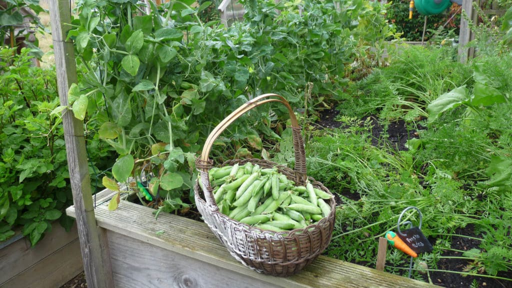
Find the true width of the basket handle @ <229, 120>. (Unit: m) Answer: 0.259 meters or so.
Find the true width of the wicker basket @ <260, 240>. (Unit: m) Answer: 0.264 meters or so.
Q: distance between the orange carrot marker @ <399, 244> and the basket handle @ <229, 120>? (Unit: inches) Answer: 18.3 inches
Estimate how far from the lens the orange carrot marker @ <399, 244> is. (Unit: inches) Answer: I'd estimate 42.2 inches.
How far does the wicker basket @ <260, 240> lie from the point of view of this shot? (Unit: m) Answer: It's roughly 1.028 meters from the lens.
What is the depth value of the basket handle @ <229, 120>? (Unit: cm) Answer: Maybe 112.0 centimeters.
